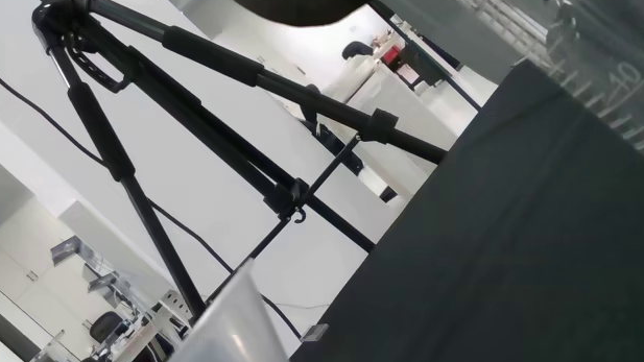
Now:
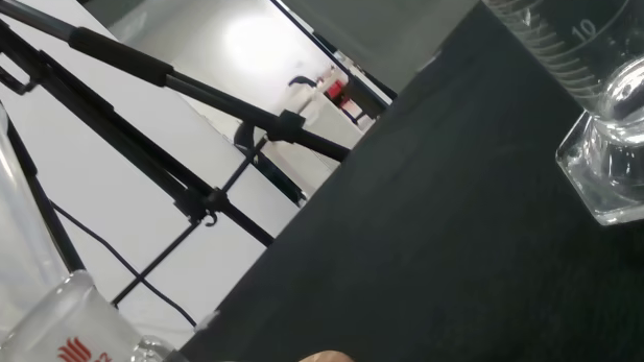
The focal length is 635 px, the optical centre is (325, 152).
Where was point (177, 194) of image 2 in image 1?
[266, 190]
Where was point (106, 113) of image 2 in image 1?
[196, 108]
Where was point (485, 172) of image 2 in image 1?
out of view
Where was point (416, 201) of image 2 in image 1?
[569, 255]
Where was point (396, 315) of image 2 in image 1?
out of view
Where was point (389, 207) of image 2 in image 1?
[530, 251]
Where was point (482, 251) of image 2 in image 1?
out of view
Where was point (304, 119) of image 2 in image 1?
[395, 118]
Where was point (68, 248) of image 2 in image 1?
[166, 245]
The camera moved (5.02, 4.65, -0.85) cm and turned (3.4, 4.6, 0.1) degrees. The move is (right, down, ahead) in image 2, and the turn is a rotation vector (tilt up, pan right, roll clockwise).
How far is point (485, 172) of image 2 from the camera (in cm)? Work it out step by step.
In image 1: out of view, so can't triangulate
Depth by eye ≈ 29.4 cm
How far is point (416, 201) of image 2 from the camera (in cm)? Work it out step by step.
In image 1: (569, 255)
Lens distortion: small
Corrected for the turn = (569, 255) rotated by (-3.4, -4.6, -0.1) degrees = (515, 290)
Parallax in x = 515 − 416 = 99 px
Pixels from centre = 515 − 325 = 190 px
Depth = (focal length × move right − pixels from centre × move ahead) ÷ parallax = (635 × 5.02 − 190 × (-0.85)) ÷ 99 = (3187.7 − (-161.5)) ÷ 99 = 3349.2 ÷ 99 = 33.8 cm
